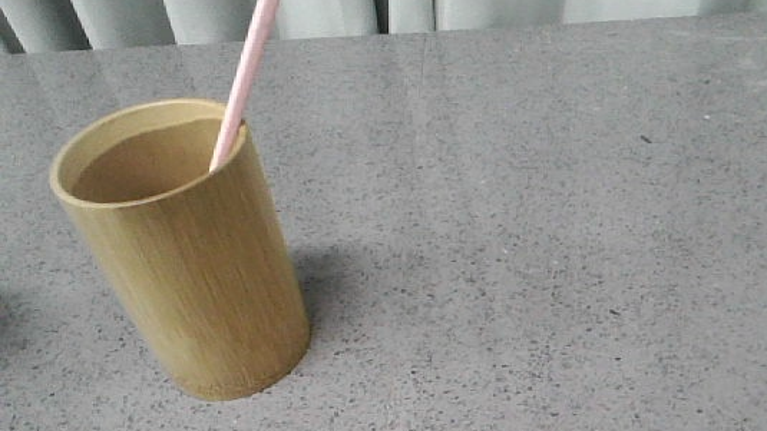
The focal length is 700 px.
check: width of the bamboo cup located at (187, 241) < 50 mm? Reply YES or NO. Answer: NO
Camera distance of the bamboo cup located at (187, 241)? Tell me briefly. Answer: In camera coordinates, the bamboo cup located at (187, 241) has a depth of 28.7 cm.
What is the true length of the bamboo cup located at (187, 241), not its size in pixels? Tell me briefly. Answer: Tip to tip, the bamboo cup located at (187, 241) measures about 14.5 cm.
